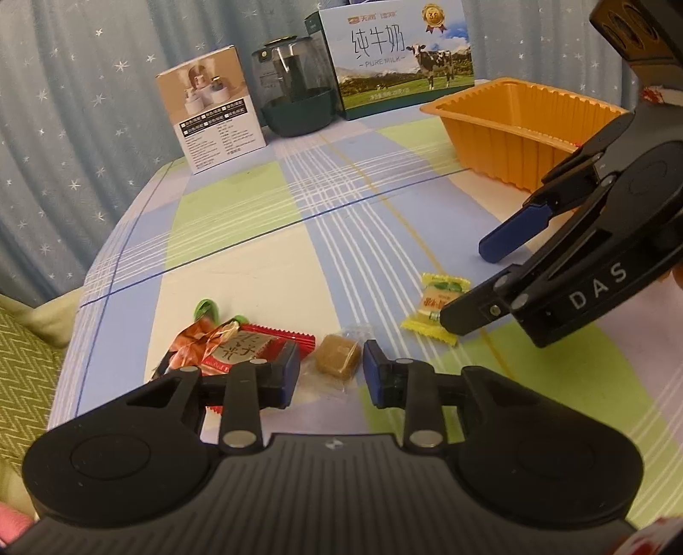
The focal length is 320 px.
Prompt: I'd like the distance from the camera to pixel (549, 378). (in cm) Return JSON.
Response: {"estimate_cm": 13.2}

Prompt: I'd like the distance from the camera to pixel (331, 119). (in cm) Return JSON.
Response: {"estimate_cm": 49.6}

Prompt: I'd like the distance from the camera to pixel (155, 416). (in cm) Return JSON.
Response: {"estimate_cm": 6.1}

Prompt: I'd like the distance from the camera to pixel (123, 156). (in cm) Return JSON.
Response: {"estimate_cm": 61.8}

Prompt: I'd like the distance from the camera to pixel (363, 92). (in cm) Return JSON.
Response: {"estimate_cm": 47.2}

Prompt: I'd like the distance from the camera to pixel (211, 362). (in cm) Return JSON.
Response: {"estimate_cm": 15.1}

